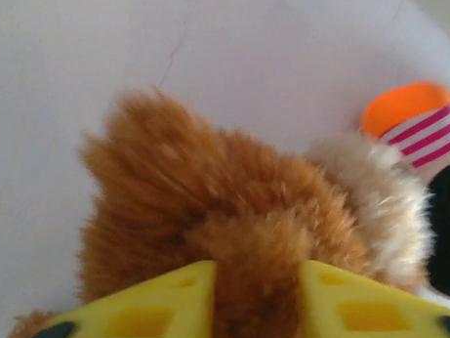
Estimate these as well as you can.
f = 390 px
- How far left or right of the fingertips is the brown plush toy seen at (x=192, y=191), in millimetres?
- Left: 18 millimetres
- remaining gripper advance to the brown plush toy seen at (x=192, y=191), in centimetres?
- 2.0 centimetres
